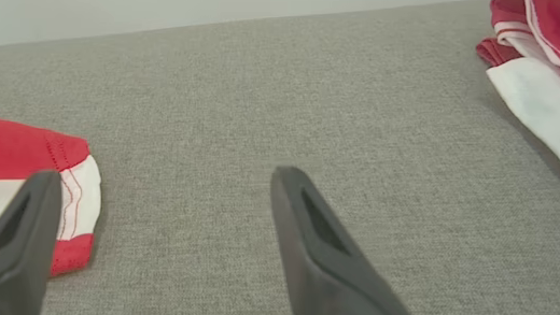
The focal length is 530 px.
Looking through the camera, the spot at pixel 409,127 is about 11.4 in away.
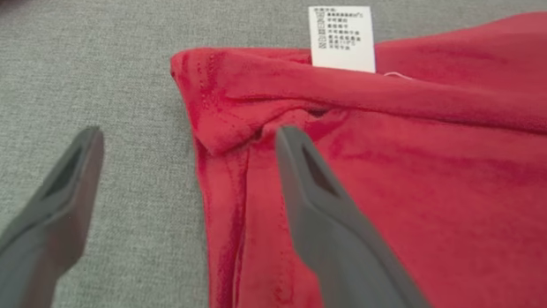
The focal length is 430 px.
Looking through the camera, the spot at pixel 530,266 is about 6.4 in away.
